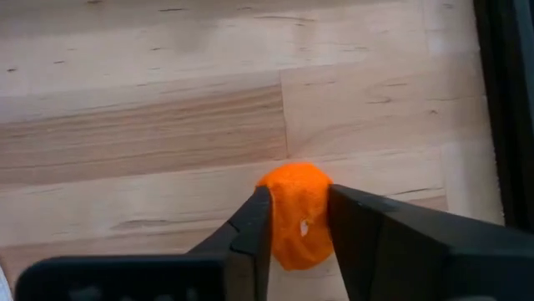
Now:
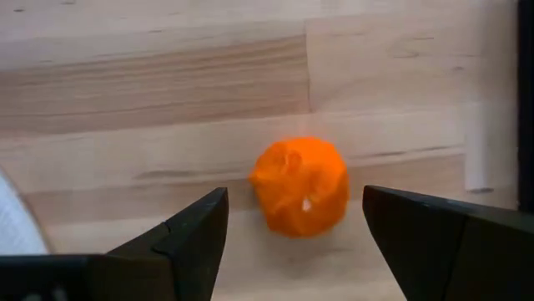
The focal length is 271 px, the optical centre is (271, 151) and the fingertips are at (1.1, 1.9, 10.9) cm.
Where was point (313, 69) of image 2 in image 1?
[289, 116]
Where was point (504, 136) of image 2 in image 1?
[485, 176]
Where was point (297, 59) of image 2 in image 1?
[274, 107]
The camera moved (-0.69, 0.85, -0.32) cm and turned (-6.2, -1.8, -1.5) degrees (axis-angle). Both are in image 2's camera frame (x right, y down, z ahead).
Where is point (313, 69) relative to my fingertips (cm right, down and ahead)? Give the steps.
In image 1: (289, 116)
Lens distortion: small
Corrected for the turn = (289, 116) rotated by (6.2, 1.8, 1.5) degrees = (299, 86)
Parallax in y = 86 - 69 = 17 px
Pixels from centre = 86 - 151 = -65 px
Depth = (focal length * move down - pixels from centre * move ahead) / parallax = (271 * 0.85 - (-65) * (-0.32)) / 17 = (230.35 - 20.8) / 17 = 209.55 / 17 = 12.3 cm
Right of the camera = (x - centre x) * depth / focal length = (313 - 271) * 12.3 / 271 = 1.9 cm
Down from the camera = (y - centre y) * depth / focal length = (69 - 151) * 12.3 / 271 = -3.7 cm
Offset = (right, down, depth) - fingertips = (1.9, -3.7, 12.3) - (1.1, 1.9, 10.9) = (0.8, -5.6, 1.4) cm
Is that point where the fingertips would close? no
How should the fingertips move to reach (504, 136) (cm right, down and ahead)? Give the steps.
In image 1: (485, 176)
Lens distortion: small
Corrected for the turn = (485, 176) rotated by (6.2, 1.8, 1.5) degrees = (498, 153)
Parallax in y = 153 - 136 = 17 px
Pixels from centre = 153 - 151 = 2 px
Depth = (focal length * move down - pixels from centre * move ahead) / parallax = (271 * 0.85 - 2 * (-0.32)) / 17 = (230.35 - (-0.64)) / 17 = 230.99 / 17 = 13.6 cm
Right of the camera: about 11.9 cm
Down from the camera: about -0.8 cm
Offset = (right, down, depth) - fingertips = (11.9, -0.8, 13.6) - (1.1, 1.9, 10.9) = (10.8, -2.7, 2.7) cm
Is that point where the fingertips would close? no
